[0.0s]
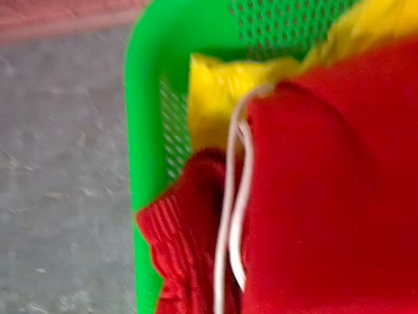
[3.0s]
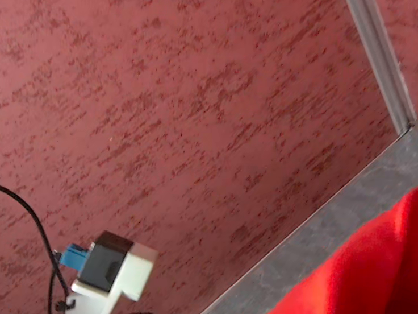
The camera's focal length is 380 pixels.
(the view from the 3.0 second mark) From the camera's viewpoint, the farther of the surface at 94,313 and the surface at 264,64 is the surface at 264,64.
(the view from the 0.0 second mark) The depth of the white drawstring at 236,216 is 192 mm.
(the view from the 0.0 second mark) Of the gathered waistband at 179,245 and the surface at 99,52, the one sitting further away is the surface at 99,52.
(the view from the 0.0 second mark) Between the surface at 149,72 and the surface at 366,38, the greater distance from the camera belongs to the surface at 149,72.
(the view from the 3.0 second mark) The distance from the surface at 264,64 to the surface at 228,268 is 382 mm.
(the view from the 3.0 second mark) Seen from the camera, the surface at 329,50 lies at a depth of 688 mm.
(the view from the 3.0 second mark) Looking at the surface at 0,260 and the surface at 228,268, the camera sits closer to the surface at 0,260.
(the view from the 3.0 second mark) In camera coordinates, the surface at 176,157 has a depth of 680 mm.
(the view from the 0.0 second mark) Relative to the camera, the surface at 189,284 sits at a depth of 198 mm.
